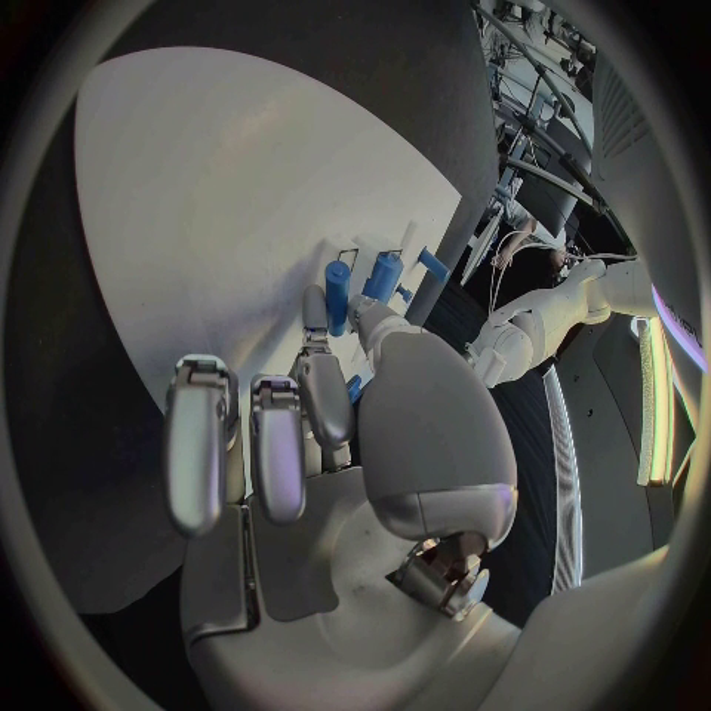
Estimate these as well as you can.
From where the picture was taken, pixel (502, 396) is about 1.374 metres away.
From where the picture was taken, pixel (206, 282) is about 0.073 metres away.
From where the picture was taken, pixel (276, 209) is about 0.080 metres away.
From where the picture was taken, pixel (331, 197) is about 0.099 metres away.
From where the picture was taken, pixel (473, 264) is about 1.425 metres away.
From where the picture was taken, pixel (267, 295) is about 0.107 metres away.
